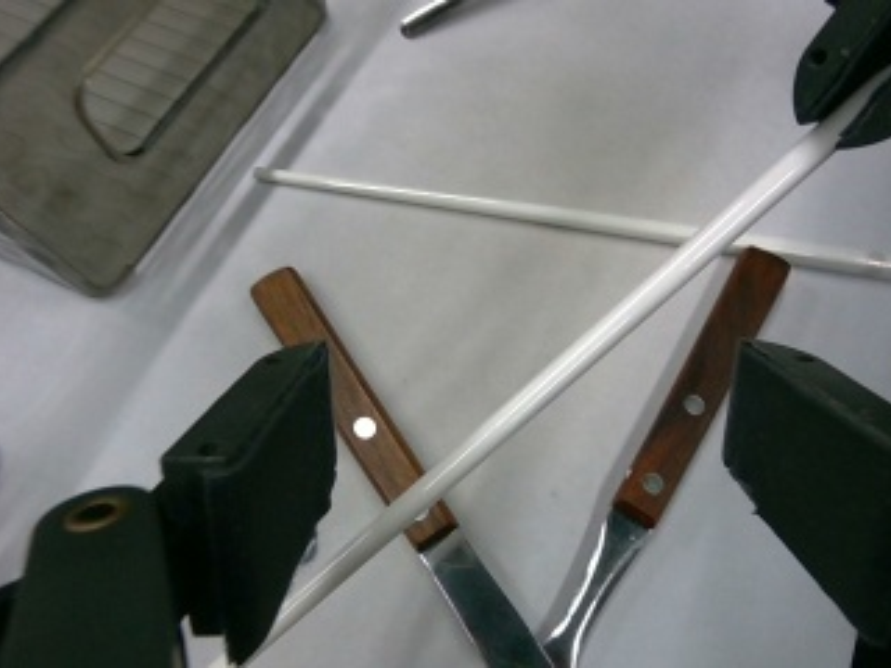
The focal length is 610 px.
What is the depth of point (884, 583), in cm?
6.6
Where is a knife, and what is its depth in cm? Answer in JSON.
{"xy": [753, 285], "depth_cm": 19.0}
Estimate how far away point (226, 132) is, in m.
0.216
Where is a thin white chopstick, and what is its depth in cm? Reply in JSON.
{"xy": [814, 146], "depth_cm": 12.0}
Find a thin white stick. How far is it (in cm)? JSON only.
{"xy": [842, 260], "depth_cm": 20.3}
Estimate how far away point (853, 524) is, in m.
0.070
